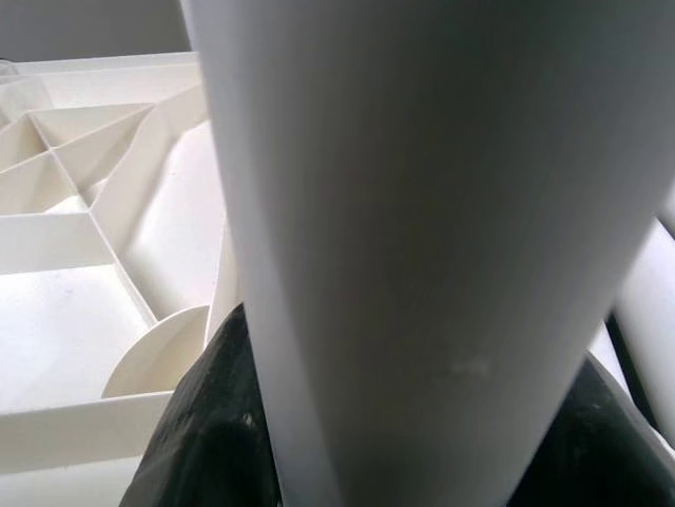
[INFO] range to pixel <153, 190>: 262 millimetres
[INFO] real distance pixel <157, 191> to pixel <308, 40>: 245 millimetres
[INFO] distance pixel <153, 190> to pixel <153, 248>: 63 millimetres
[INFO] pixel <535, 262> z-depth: 50 millimetres
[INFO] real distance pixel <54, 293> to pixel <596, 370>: 212 millimetres
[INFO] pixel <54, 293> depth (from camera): 194 millimetres
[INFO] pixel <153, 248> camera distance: 215 millimetres
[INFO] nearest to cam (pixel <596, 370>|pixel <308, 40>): Pixel <308, 40>
